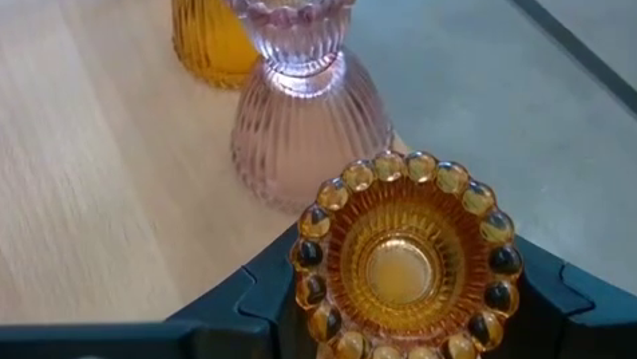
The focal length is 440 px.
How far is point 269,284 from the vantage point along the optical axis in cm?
7.0

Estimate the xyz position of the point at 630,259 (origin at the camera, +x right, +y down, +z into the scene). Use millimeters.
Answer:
(848, 217, 1113)

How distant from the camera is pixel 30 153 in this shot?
0.194 meters

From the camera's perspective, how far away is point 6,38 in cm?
22.3

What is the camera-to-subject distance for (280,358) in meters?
0.064

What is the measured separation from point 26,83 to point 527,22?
164.3cm

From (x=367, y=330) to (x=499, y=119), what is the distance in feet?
4.563

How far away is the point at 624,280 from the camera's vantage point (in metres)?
1.091

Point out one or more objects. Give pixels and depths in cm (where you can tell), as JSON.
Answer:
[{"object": "amber glass holder", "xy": [402, 261]}, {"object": "pink holder", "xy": [297, 85], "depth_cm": 13.8}]

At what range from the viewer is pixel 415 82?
4.608 feet

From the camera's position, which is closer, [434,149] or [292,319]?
[292,319]

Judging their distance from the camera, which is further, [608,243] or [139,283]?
[608,243]

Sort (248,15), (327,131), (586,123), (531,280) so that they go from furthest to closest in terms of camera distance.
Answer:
(586,123)
(327,131)
(248,15)
(531,280)

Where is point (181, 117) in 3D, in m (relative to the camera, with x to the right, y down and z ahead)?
(-0.060, -0.028, 0.198)

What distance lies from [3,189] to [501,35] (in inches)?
62.39

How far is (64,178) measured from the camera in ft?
0.617

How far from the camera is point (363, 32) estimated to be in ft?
4.953

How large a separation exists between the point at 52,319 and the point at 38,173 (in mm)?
62
